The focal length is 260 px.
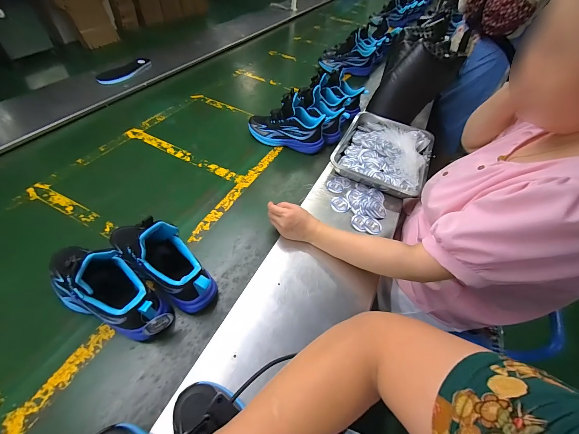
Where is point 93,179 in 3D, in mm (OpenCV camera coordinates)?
(-513, -99, 690)

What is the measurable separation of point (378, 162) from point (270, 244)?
15.63 inches

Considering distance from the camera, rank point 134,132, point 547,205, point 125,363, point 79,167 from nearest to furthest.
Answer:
point 547,205 → point 125,363 → point 79,167 → point 134,132

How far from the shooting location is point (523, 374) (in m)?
0.159

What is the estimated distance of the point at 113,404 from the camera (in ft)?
1.317

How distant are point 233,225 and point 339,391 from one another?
1.542ft

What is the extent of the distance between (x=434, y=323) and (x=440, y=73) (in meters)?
0.698

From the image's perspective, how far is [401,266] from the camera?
47.3cm

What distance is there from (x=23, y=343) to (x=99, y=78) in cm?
87.2

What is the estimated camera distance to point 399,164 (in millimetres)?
743

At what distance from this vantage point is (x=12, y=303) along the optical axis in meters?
0.478

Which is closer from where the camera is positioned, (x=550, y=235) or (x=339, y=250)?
(x=550, y=235)

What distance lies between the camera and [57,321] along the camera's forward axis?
473 millimetres

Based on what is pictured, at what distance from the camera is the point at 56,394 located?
15.95 inches

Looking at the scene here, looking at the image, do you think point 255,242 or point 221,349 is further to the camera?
point 255,242

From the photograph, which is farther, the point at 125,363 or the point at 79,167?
the point at 79,167

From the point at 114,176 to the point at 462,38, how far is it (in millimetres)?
1285

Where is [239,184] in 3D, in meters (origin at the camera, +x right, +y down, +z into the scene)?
(-0.136, -0.090, 0.721)

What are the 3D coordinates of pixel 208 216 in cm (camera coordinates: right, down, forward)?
(-19.9, -0.2, 64.3)

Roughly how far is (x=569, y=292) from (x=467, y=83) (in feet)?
3.011

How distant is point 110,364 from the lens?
0.436m

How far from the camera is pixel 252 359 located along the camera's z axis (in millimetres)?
442

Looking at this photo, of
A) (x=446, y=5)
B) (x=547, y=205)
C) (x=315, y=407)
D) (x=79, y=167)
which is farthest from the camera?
(x=446, y=5)
